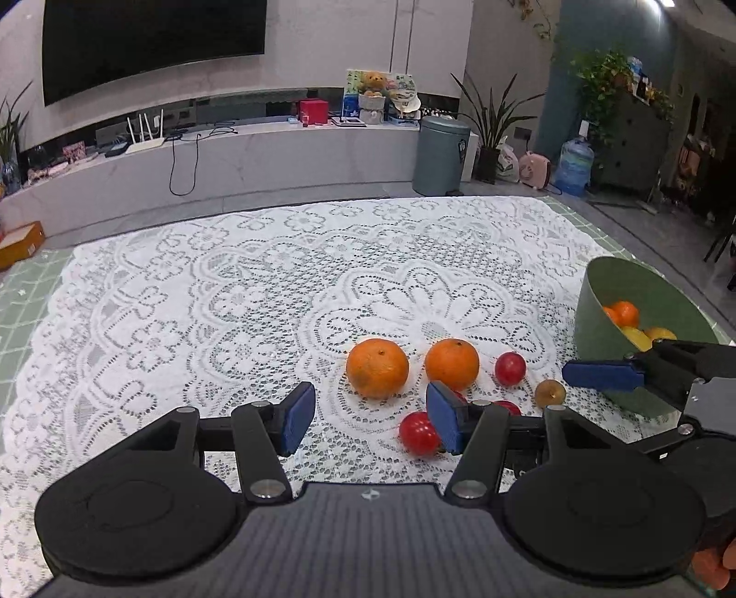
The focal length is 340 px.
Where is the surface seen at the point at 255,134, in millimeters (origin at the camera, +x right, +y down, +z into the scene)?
(-526, -800, 1387)

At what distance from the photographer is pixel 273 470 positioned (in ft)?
0.223

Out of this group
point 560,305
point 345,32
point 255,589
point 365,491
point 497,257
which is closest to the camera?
point 255,589

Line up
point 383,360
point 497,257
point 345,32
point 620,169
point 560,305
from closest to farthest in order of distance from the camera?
1. point 383,360
2. point 560,305
3. point 497,257
4. point 345,32
5. point 620,169

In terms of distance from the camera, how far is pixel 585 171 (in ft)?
6.667

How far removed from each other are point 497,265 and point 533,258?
0.077 m

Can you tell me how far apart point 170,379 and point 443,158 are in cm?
161.1

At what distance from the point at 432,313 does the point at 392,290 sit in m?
0.051

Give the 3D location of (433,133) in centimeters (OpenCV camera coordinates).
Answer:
(30.7, -84.1, 149.0)

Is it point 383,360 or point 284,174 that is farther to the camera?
point 284,174

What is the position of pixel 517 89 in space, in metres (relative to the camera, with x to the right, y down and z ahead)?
(1.016, -1.490, 1.849)

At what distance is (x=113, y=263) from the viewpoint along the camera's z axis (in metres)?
0.373

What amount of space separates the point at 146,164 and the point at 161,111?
0.329 meters

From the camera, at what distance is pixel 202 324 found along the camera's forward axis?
1.011ft

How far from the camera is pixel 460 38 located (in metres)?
1.545

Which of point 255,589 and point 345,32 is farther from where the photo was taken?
point 345,32

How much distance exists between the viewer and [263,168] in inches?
59.20

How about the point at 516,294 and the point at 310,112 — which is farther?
the point at 310,112

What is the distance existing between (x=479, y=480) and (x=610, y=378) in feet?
0.525

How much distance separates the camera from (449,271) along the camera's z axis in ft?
1.357

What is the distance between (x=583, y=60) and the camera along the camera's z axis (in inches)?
67.04

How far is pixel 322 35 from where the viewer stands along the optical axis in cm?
135.3

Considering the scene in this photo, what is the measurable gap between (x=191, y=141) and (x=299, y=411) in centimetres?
162.3
